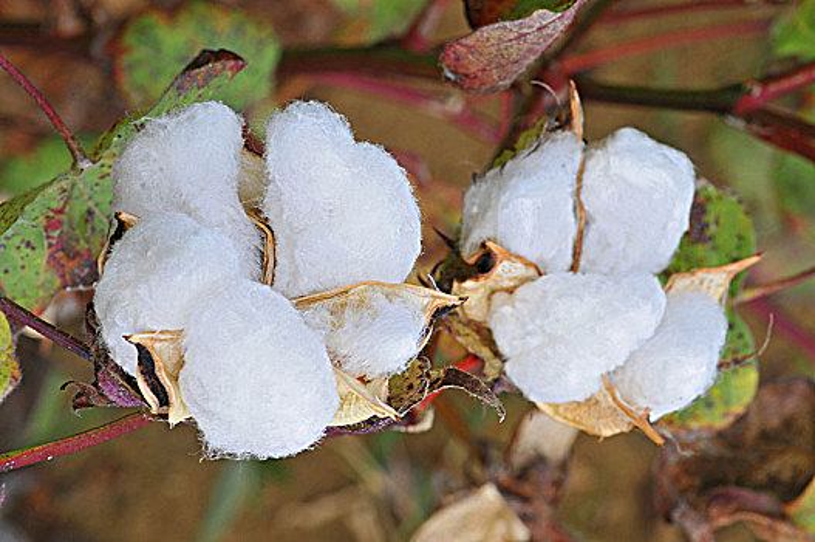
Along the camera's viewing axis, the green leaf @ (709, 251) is 28.7 cm out.
